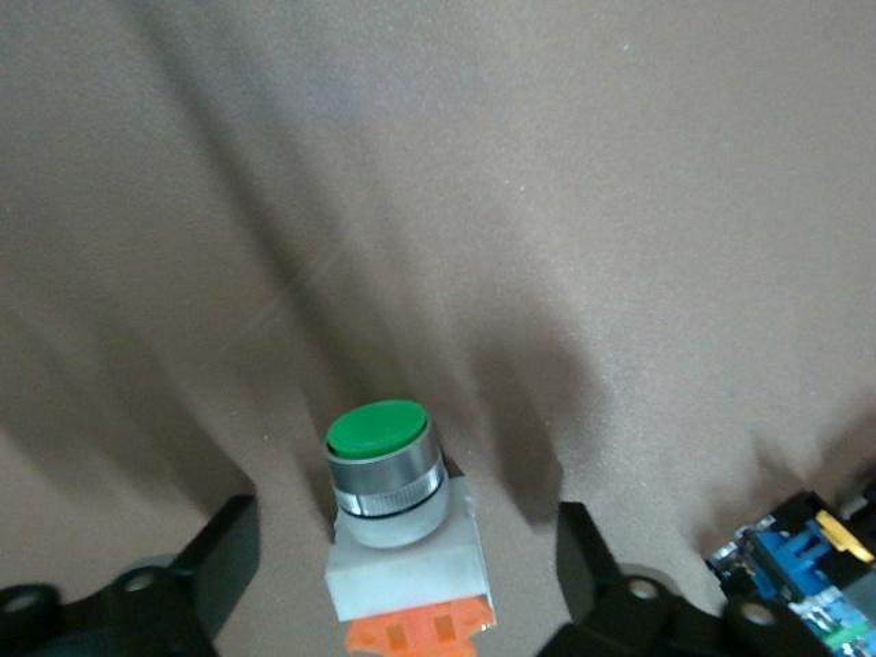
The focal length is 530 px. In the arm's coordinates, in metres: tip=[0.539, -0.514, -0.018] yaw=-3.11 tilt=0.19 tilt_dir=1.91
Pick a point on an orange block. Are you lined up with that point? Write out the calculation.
Orange block: at (435, 630)
Where the gripper would land: (409, 534)
Gap right in the image ~ 0.006 m
Gap up in the image ~ 0.001 m
Image right, in the arm's axes = (cos(yaw), sin(yaw)) = (cos(-3.11), sin(-3.11)) = (-1.000, -0.032)
Image up, in the arm's axes = (-sin(yaw), cos(yaw)) = (0.032, -1.000)
Move = gap right * image right + gap up * image up = 0.006 * (-1.000, -0.032) + 0.001 * (0.032, -1.000) = (-0.006, -0.001) m
Goal = tip + move = (0.539, -0.514) + (-0.006, -0.001) = (0.533, -0.515) m
Length of the move = sqrt((-0.006)**2 + (-0.001)**2) = 0.006 m
Lined up (within 0.02 m)? 0.006 < 0.02, so yes
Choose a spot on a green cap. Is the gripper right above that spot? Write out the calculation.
Green cap: at (375, 430)
Where the gripper would land: (409, 534)
Gap right in the image ~ -0.006 m
Gap up in the image ~ 0.050 m
Image right, in the arm's axes = (cos(yaw), sin(yaw)) = (cos(-3.11), sin(-3.11)) = (-1.000, -0.032)
Image up, in the arm's axes = (-sin(yaw), cos(yaw)) = (0.032, -1.000)
Move = gap right * image right + gap up * image up = -0.006 * (-1.000, -0.032) + 0.050 * (0.032, -1.000) = (0.008, -0.050) m
Goal = tip + move = (0.539, -0.514) + (0.008, -0.050) = (0.547, -0.564) m
Length of the move = sqrt(0.008**2 + (-0.050)**2) = 0.051 m
Lined up (within 0.02 m)? 0.051 >= 0.02, so no
